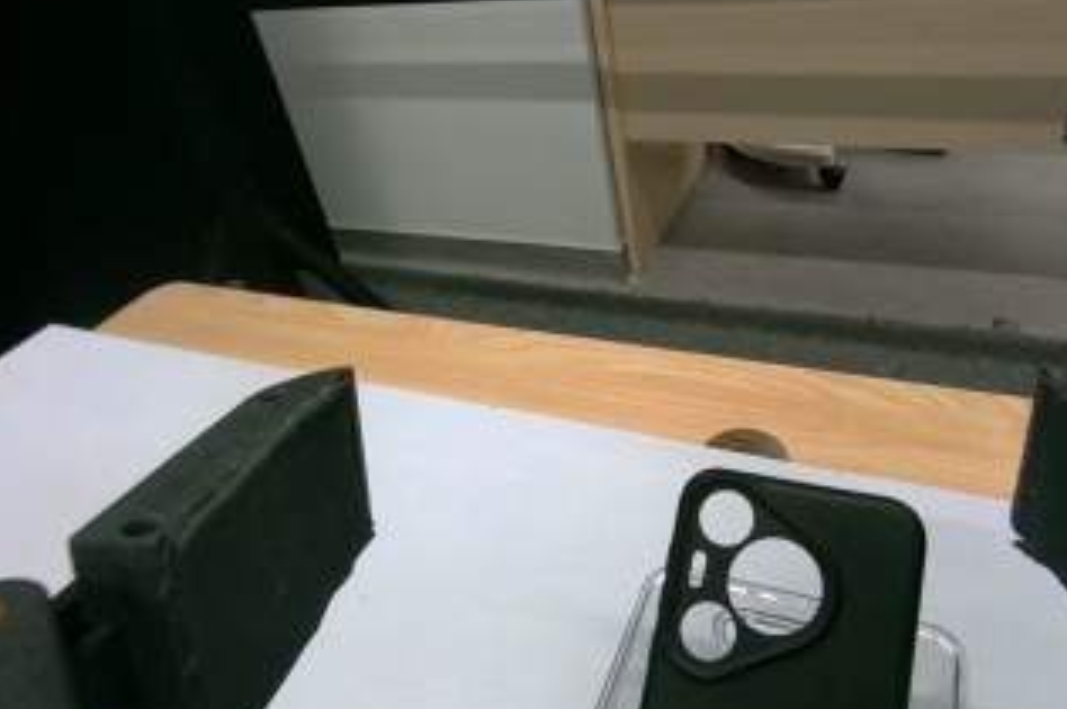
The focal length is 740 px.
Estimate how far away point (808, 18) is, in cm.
122.0
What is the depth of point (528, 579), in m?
0.34
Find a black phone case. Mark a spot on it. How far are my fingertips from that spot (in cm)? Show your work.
Where the fingertips would meet: at (684, 393), depth ~ 11.2 cm
Black phone case: at (805, 693), depth ~ 21.2 cm
Ahead = object depth - fingertip depth = 21.2 - 11.2 = 10.0 cm
Right of the fingertips ~ 4.3 cm
Down from the fingertips ~ 9.3 cm
Straight-line distance = sqrt(ahead**2 + right**2 + down**2) = sqrt(10.0**2 + 4.3**2 + 9.3**2) = 14.3 cm
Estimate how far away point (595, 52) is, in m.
1.37
